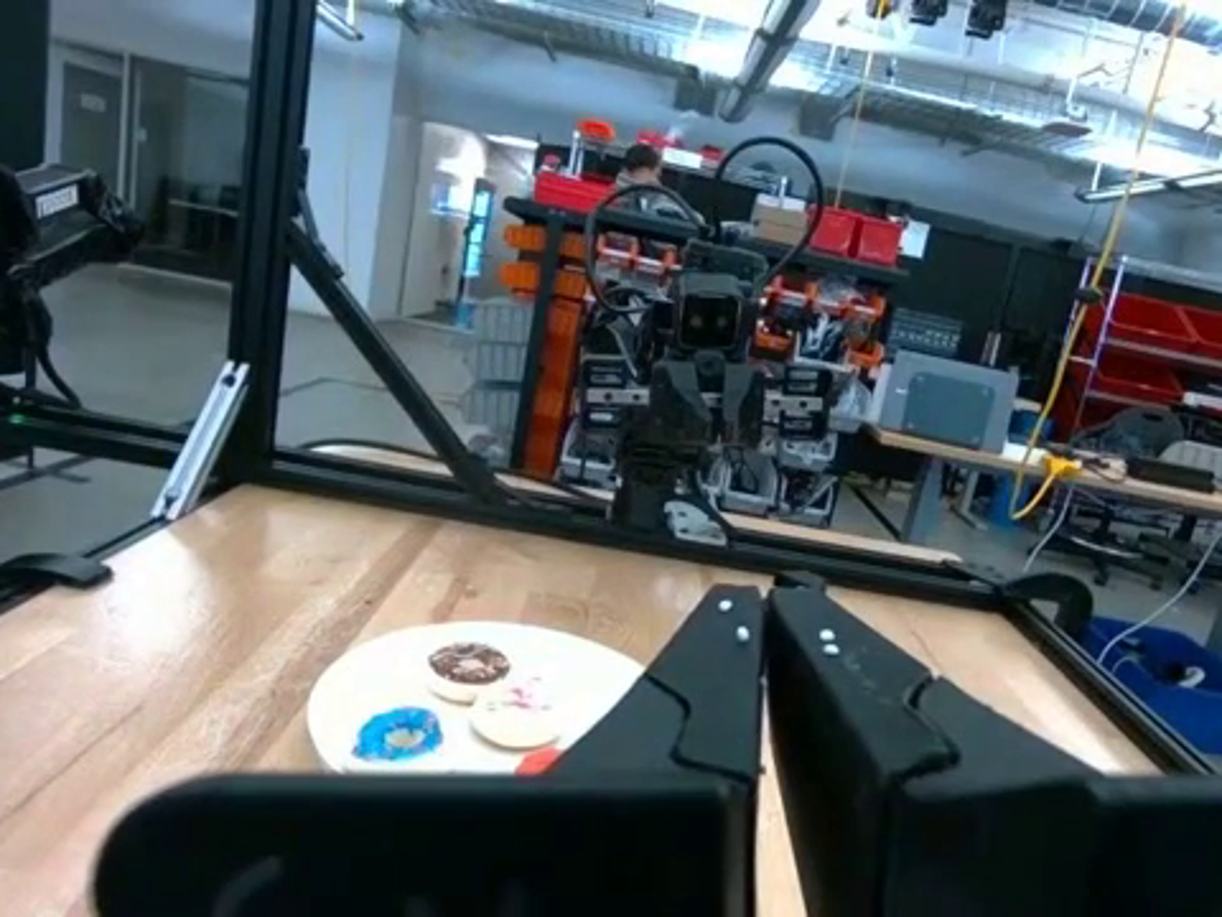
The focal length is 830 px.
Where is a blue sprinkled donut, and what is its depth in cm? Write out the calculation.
Pixel: (403, 734)
Edges: (360, 733), (441, 733)
Span in pixels = 441 − 360 = 81 px
Actual span ≈ 3.8 cm
Distance = focal length × actual span / span in pixels = 830 × 3.8 / 81 = 38.9 cm
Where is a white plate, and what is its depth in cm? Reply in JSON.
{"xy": [375, 683], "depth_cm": 43.6}
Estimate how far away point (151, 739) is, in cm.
38.6
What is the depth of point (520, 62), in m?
4.82
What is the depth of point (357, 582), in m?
0.59
